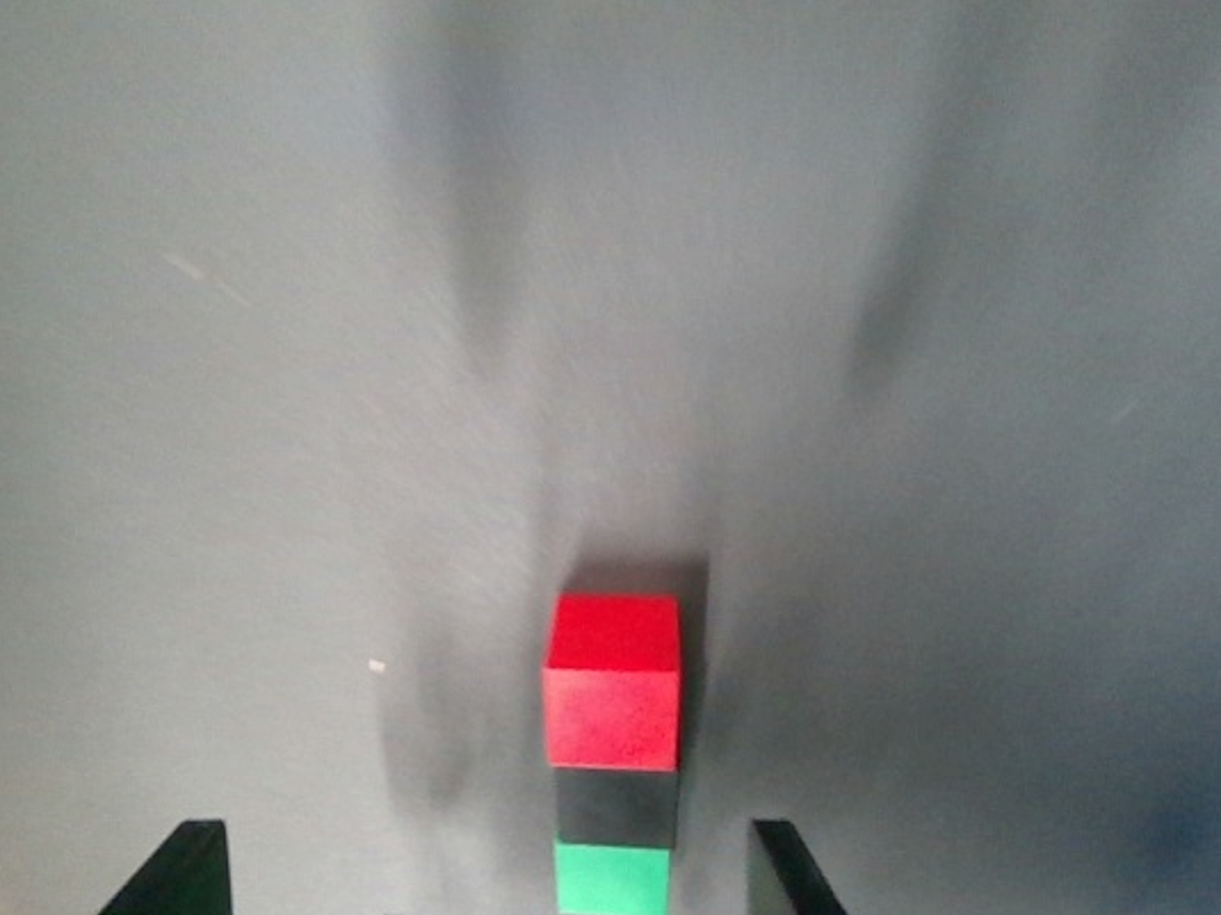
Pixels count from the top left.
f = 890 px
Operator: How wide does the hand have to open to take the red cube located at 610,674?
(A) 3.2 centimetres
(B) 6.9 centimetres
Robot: (A)
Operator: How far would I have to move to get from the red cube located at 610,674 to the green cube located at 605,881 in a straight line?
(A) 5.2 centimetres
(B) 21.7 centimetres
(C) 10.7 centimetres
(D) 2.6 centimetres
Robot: (C)
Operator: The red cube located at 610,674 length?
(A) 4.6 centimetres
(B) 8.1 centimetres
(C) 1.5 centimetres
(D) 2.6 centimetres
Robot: (A)
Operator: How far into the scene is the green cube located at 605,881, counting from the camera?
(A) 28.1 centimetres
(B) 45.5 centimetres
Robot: (A)
